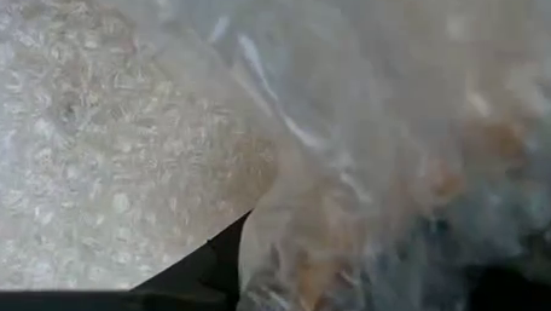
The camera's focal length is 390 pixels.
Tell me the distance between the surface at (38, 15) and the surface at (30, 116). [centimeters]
It's about 3 cm.
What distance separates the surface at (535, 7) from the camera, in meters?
I'd say 0.12 m.
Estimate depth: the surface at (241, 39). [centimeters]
The camera is 12 cm from the surface at (241, 39).
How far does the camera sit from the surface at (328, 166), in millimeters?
Around 122 mm.
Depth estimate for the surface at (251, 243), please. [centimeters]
About 8 cm from the camera.
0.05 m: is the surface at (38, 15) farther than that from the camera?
yep
